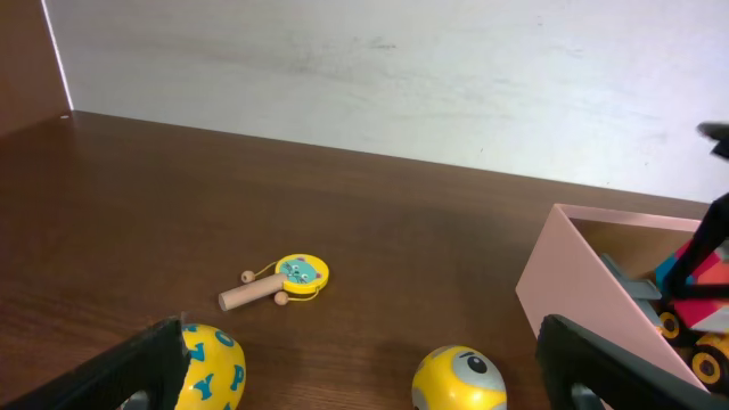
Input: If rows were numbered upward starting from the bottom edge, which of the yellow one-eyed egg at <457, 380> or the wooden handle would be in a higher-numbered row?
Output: the wooden handle
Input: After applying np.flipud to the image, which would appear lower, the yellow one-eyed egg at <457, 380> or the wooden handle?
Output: the wooden handle
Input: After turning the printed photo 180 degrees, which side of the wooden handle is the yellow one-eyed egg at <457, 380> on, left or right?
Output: left
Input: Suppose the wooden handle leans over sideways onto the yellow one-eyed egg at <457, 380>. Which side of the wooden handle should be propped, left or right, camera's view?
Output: right
